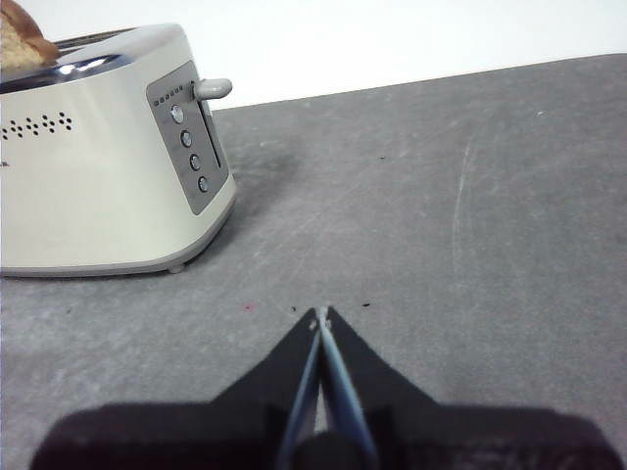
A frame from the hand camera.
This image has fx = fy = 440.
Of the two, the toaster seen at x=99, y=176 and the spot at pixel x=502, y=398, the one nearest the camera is the spot at pixel x=502, y=398.
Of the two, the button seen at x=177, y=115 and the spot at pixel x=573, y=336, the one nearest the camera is the spot at pixel x=573, y=336.
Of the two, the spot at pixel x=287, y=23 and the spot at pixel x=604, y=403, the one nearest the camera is the spot at pixel x=604, y=403.
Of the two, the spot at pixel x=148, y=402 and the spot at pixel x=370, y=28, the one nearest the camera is the spot at pixel x=148, y=402.
